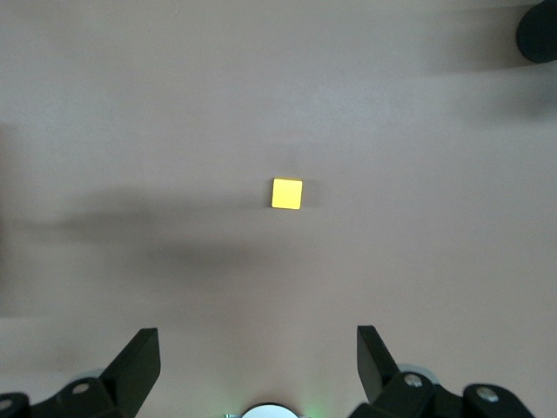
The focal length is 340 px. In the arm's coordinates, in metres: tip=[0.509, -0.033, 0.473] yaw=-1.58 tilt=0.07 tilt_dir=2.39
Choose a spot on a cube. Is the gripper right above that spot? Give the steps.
Cube: pixel (288, 193)
Where the gripper would land: (283, 203)
Gap right in the picture ≈ 0.008 m
Gap up in the picture ≈ 0.017 m
Picture right, in the arm's axes = (cos(yaw), sin(yaw)) = (cos(-1.58), sin(-1.58)) = (-0.009, -1.000)
Picture up, in the arm's axes = (-sin(yaw), cos(yaw)) = (1.000, -0.009)
Move = gap right × picture right + gap up × picture up = 0.008 × (-0.009, -1.000) + 0.017 × (1.000, -0.009) = (0.017, -0.008) m
Target = tip + move = (0.509, -0.033) + (0.017, -0.008) = (0.526, -0.041) m
Length of the move = √(0.017² + (-0.008)²) = 0.019 m
Lined up (within 0.02 m)? 0.019 < 0.02, so yes
